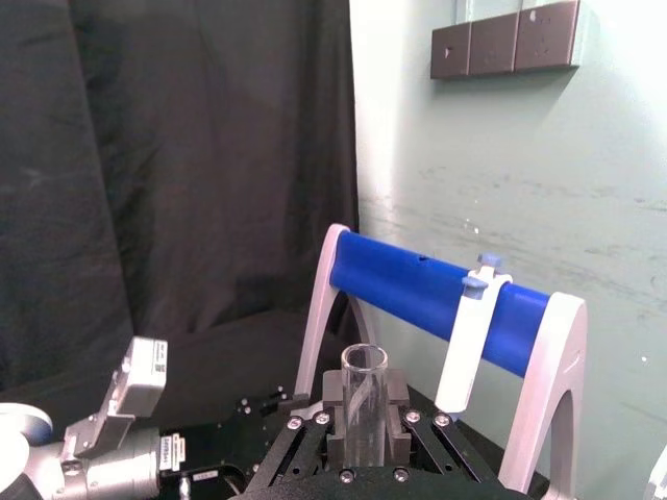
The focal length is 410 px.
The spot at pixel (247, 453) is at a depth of 37.6 cm.
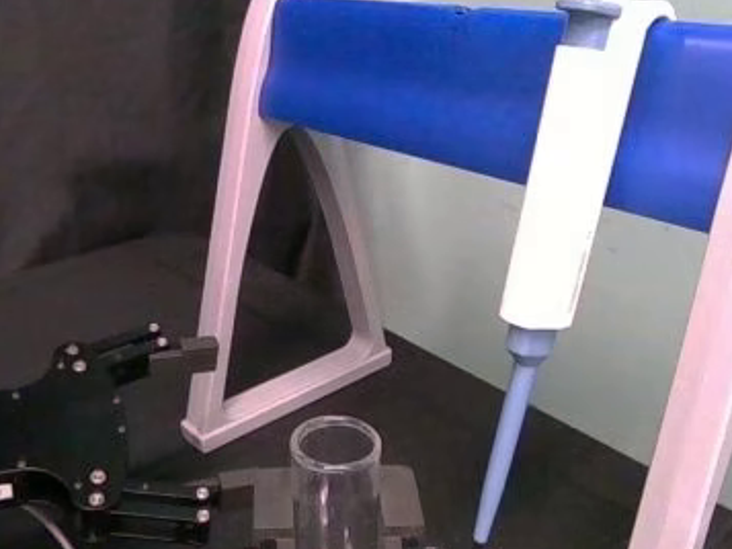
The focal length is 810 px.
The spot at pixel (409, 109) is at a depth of 38.0 cm.
